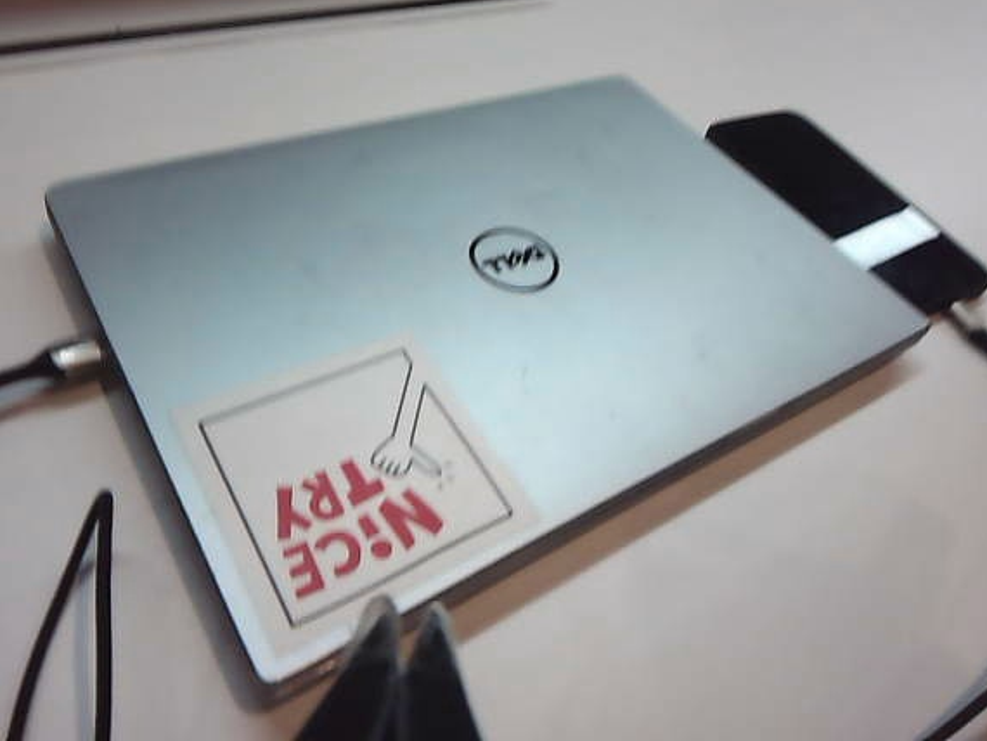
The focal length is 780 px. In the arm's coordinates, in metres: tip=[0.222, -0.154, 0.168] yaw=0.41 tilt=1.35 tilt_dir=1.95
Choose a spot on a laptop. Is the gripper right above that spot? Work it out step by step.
Laptop: pixel (409, 341)
Spot straight below the gripper: below the picture
Gap right in the picture ≈ -0.006 m
Gap up in the picture ≈ 0.175 m
Picture right, in the arm's axes = (cos(yaw), sin(yaw)) = (cos(0.41), sin(0.41)) = (0.917, 0.399)
Picture up, in the arm's axes = (-sin(yaw), cos(yaw)) = (-0.399, 0.917)
Move = gap right × picture right + gap up × picture up = -0.006 × (0.917, 0.399) + 0.175 × (-0.399, 0.917) = (-0.075, 0.158) m
New position = tip + move = (0.222, -0.154) + (-0.075, 0.158) = (0.147, 0.004) m
Distance to move = √((-0.075)² + 0.158²) = 0.175 m
Lined up (within 0.02 m)? 0.175 ≥ 0.02, so no
